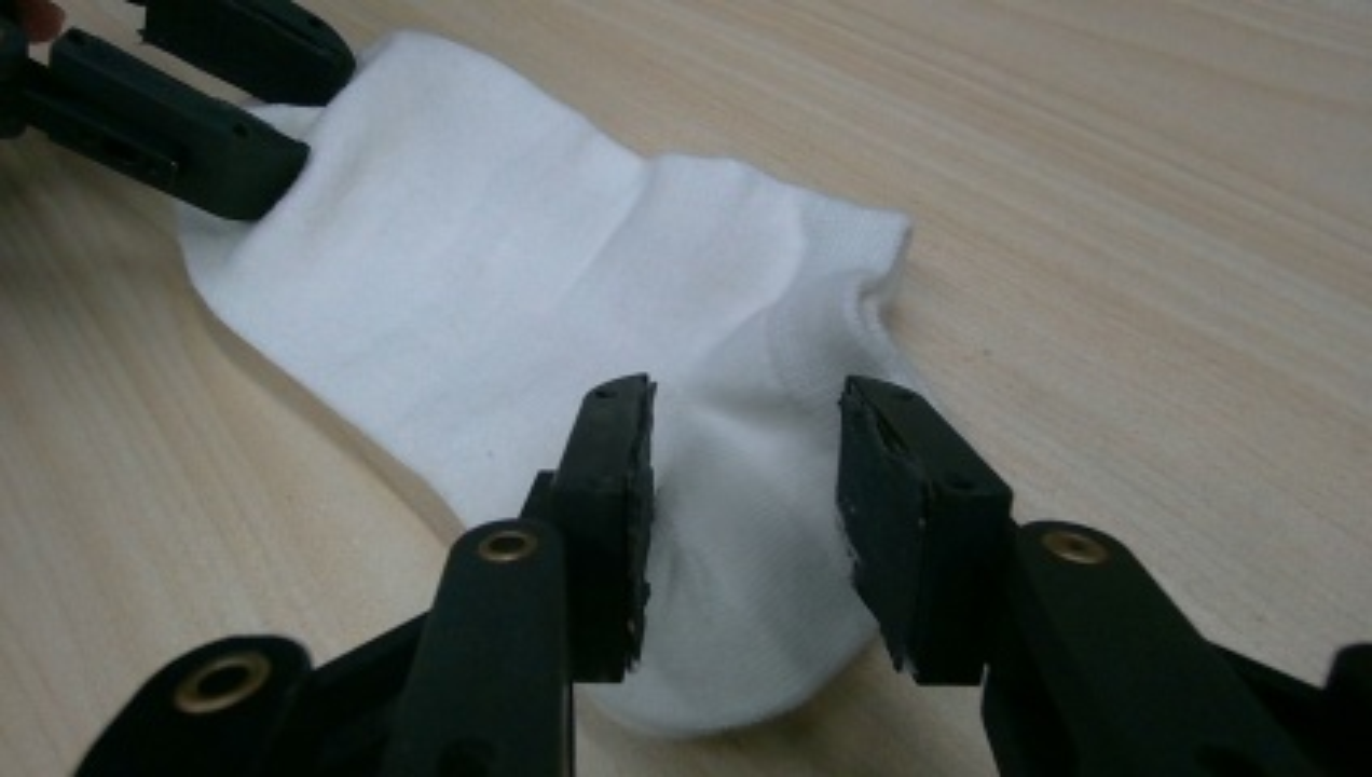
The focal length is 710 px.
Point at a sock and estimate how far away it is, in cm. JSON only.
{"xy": [486, 263], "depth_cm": 14.0}
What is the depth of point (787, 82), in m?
0.166
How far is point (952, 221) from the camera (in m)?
0.141
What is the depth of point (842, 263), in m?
0.114
